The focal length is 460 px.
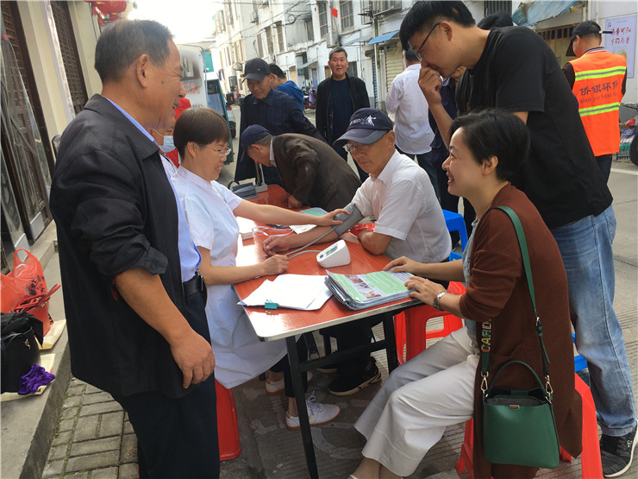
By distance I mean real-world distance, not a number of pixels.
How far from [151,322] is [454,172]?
108 centimetres

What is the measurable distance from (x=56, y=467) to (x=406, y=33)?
257 cm

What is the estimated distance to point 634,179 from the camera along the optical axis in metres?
5.88

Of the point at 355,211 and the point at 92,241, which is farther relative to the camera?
the point at 355,211

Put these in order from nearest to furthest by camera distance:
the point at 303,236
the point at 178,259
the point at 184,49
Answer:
the point at 178,259 → the point at 303,236 → the point at 184,49

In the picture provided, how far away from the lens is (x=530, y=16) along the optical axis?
9445 mm

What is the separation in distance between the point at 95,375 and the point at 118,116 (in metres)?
0.72

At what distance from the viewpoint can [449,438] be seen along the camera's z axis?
2215 mm

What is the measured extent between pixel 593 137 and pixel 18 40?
6.06m

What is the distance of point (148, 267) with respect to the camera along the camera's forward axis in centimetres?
114

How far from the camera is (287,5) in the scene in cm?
3045

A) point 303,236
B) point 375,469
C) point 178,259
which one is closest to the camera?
point 178,259

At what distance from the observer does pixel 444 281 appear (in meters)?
2.33

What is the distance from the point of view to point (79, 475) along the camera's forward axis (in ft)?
7.18

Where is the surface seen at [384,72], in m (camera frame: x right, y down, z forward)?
(2.95, -7.47, 20.56)

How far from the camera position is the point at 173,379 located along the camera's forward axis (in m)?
1.30

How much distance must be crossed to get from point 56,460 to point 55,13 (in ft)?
25.3

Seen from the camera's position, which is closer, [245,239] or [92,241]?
[92,241]

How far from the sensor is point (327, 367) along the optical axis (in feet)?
9.31

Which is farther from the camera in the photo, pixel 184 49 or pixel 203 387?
pixel 184 49

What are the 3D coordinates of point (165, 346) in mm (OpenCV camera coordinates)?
(-431, 299, 1288)

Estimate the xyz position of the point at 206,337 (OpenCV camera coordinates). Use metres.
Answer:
(-0.37, 0.33, 1.53)

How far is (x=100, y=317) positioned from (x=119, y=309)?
5 centimetres
